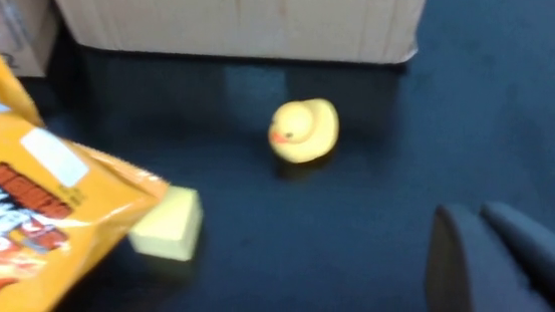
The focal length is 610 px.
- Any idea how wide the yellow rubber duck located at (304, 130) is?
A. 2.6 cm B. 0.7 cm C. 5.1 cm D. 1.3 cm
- C
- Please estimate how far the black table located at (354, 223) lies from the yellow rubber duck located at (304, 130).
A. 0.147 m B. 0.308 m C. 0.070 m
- C
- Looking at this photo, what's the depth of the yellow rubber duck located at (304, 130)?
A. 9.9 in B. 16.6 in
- B
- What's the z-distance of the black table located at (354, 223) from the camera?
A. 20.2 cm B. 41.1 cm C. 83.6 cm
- B
